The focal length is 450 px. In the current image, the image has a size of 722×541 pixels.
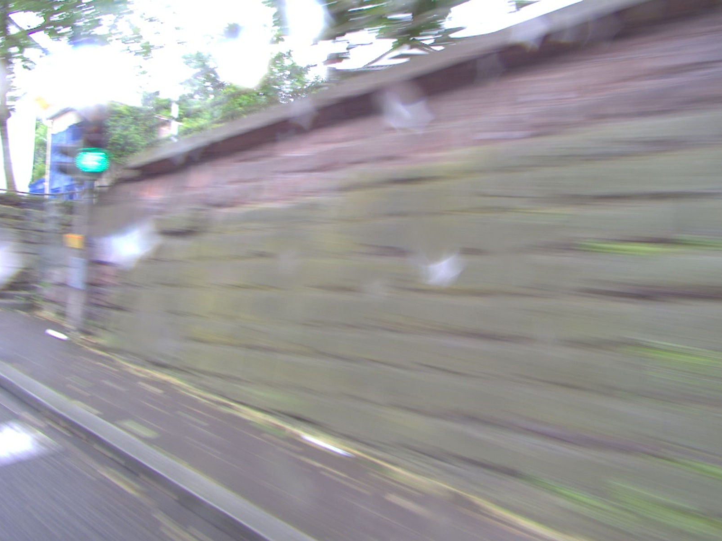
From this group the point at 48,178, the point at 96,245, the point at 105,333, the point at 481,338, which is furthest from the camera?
the point at 48,178

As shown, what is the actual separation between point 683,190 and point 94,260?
7468 mm

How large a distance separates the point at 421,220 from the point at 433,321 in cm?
83

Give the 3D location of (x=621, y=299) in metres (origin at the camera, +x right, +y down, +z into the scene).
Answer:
(1.60, 0.17, 2.63)

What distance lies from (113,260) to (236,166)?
2797 mm

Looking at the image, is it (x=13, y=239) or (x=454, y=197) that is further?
(x=13, y=239)

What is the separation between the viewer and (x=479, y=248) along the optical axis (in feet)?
10.6

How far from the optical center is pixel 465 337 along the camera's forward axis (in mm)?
3112

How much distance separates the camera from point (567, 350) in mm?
2718

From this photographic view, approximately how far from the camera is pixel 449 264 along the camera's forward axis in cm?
333

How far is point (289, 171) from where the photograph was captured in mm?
4699

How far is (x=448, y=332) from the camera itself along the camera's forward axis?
3183 millimetres

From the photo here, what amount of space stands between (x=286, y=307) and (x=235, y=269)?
884 mm

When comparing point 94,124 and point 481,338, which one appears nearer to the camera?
point 481,338

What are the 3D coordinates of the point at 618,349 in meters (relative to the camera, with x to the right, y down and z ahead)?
(1.55, 0.45, 2.56)

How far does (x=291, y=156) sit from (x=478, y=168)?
2138mm

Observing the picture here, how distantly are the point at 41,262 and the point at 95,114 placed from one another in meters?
3.03

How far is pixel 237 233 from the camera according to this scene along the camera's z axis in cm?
493

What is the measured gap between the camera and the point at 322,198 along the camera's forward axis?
4.31 metres

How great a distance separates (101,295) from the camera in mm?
6868

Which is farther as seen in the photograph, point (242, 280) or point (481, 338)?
point (242, 280)

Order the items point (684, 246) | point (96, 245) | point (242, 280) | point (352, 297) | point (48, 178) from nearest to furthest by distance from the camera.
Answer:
point (684, 246) → point (352, 297) → point (242, 280) → point (96, 245) → point (48, 178)

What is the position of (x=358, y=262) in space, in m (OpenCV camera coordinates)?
(-0.01, -0.07, 3.82)
